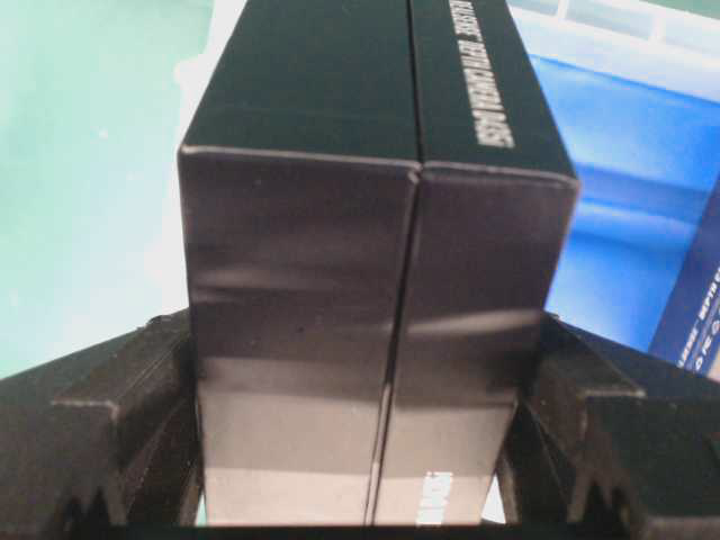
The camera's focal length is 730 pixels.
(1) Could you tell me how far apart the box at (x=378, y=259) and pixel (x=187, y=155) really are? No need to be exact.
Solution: 3 cm.
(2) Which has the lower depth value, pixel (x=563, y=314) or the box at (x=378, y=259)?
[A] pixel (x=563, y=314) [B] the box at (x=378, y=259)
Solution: B
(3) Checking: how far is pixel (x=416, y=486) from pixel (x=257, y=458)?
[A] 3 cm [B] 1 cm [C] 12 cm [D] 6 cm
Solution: A
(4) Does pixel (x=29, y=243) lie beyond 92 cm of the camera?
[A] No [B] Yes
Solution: A
